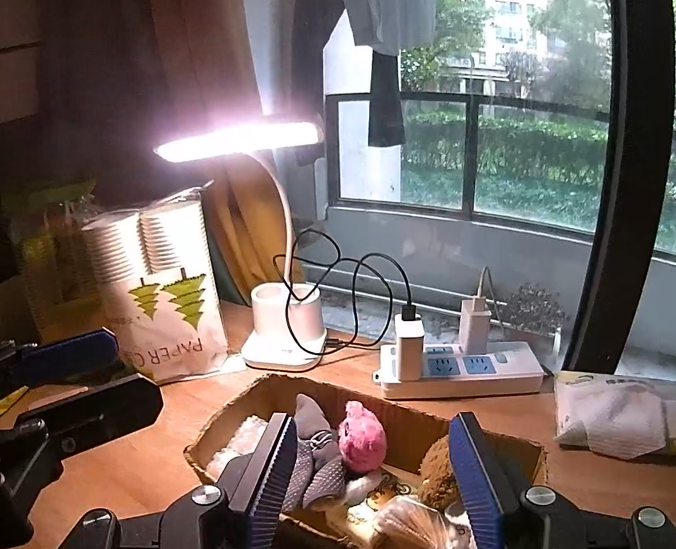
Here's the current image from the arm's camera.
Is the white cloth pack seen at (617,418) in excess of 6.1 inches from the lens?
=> yes
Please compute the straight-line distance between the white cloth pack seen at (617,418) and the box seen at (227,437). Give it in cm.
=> about 37.6 centimetres
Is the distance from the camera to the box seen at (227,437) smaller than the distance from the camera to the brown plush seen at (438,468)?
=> no
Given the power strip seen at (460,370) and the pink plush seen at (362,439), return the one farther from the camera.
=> the power strip
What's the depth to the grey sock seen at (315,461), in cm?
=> about 27.5 centimetres
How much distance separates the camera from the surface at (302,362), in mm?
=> about 459 millimetres
